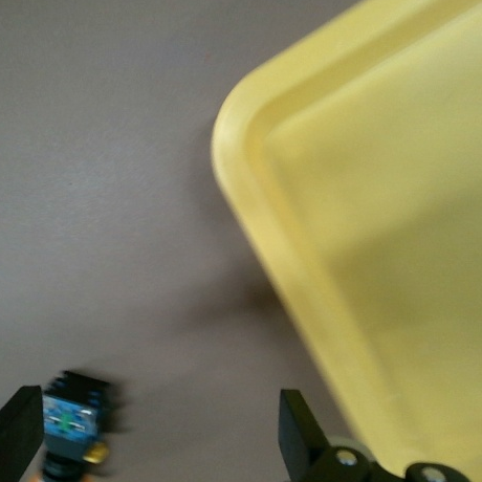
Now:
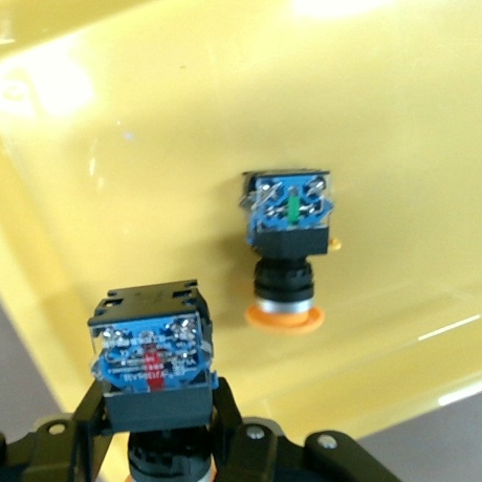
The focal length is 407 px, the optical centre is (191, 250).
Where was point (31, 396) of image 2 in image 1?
hidden
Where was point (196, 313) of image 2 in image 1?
moved
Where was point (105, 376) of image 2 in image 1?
moved
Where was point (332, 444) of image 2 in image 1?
on the gripper
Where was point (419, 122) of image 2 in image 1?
out of view
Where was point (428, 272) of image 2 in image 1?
out of view
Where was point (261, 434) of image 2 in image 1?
on the gripper
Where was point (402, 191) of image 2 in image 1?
out of view
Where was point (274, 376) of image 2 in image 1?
out of view
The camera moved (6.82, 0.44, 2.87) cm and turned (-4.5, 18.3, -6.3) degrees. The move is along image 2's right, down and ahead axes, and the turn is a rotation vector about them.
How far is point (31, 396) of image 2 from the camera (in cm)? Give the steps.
Match in image 1: hidden, so can't triangulate
Depth ≈ 22.4 cm
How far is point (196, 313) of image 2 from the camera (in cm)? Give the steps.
Match in image 1: it moved, so can't triangulate
Depth ≈ 12.2 cm
